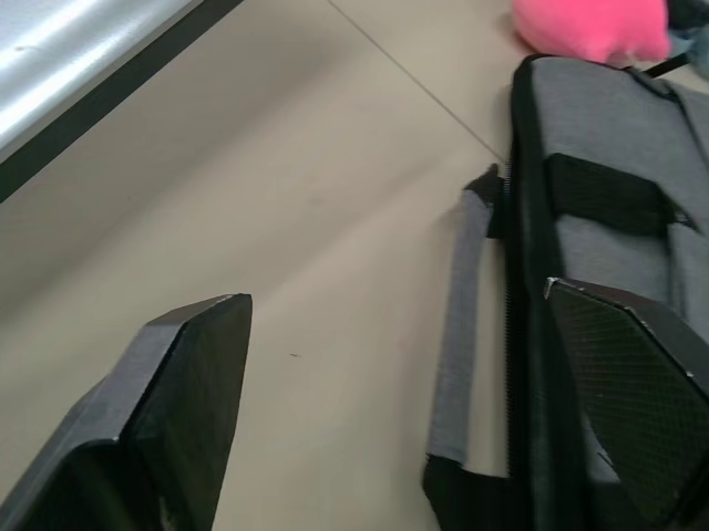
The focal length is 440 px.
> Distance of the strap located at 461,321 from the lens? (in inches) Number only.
6.7
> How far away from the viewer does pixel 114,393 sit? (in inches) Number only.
2.3
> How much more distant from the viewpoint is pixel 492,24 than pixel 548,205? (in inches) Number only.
5.0
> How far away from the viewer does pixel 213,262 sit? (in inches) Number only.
6.9
